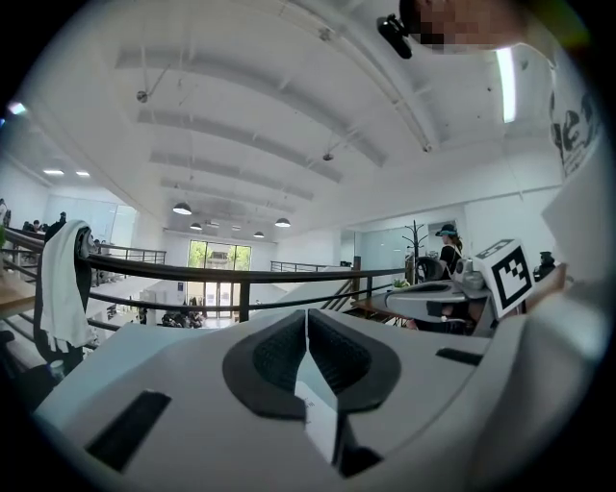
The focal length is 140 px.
Of the point at (x=423, y=190) and the point at (x=261, y=206), the camera is closer to the point at (x=423, y=190).
Weighing the point at (x=236, y=148) against the point at (x=312, y=158) for camera distance, the nearer is the point at (x=236, y=148).
Seen from the camera, the point at (x=373, y=161) lies at a depth of 3.0 m.
A string stretched from the point at (x=338, y=200) to the point at (x=312, y=158) would measure 1.6 m.
